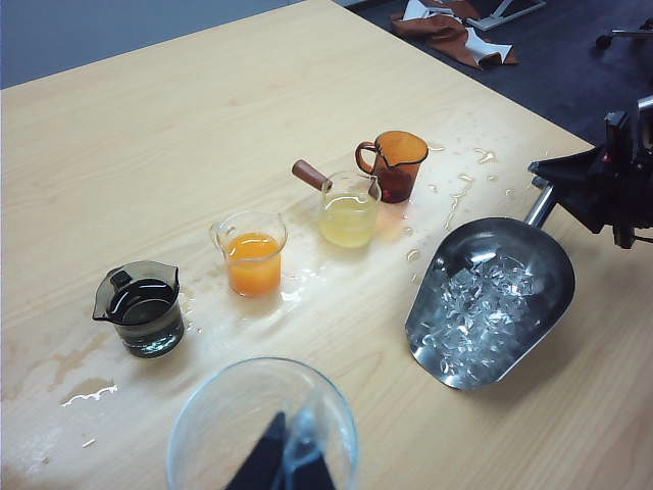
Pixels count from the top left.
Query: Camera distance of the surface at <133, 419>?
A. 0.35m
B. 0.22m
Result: A
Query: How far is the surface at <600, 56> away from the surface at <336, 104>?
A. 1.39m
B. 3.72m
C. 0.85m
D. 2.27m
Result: D
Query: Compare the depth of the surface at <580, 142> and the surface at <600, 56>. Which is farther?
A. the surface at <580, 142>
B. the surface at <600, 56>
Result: B
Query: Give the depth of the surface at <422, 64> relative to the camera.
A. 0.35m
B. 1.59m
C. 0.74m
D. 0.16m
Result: C
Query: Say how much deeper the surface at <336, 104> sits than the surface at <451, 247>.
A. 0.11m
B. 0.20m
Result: B
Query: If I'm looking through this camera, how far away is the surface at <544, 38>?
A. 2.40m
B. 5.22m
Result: A
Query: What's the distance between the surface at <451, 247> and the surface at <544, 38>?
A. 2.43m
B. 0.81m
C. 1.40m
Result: A
